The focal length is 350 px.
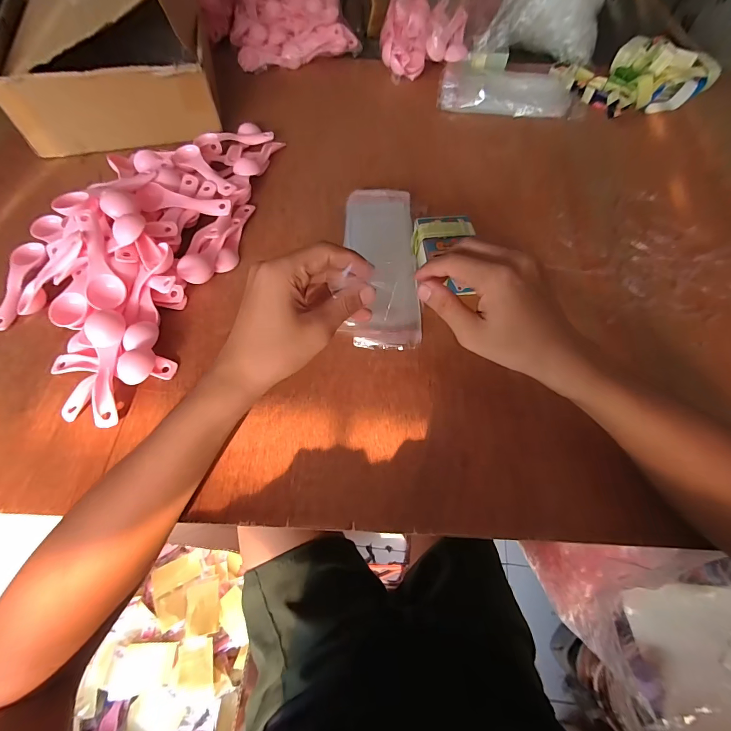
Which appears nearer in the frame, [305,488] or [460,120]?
[305,488]

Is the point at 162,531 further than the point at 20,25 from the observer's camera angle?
No

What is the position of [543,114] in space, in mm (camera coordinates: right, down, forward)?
(285, -401, 565)

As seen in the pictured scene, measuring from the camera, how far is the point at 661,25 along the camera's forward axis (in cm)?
80.0

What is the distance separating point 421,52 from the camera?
0.601 meters

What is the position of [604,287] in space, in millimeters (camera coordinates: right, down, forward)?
(274, -90, 407)

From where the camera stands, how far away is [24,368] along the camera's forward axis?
36.0cm

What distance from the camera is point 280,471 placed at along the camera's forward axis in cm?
30.7

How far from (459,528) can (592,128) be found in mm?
628

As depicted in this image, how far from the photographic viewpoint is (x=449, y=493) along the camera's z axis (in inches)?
11.67

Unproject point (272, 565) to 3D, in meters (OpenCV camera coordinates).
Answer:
(-0.105, 0.225, 0.400)

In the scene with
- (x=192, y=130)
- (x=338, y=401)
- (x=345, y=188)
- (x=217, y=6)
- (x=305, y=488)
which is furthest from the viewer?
(x=217, y=6)

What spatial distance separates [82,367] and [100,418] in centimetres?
5.6

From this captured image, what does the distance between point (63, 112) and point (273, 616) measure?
688 mm

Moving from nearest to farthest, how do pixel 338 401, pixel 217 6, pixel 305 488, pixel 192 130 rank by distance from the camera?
pixel 305 488 < pixel 338 401 < pixel 192 130 < pixel 217 6

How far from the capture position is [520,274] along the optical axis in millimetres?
248

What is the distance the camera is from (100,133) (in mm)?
510

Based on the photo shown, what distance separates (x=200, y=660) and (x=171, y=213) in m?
0.819

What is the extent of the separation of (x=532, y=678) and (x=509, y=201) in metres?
0.604

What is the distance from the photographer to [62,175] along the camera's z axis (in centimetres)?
51.5

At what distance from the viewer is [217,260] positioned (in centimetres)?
40.0

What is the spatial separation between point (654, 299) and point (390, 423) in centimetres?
32.9

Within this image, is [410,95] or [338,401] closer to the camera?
[338,401]
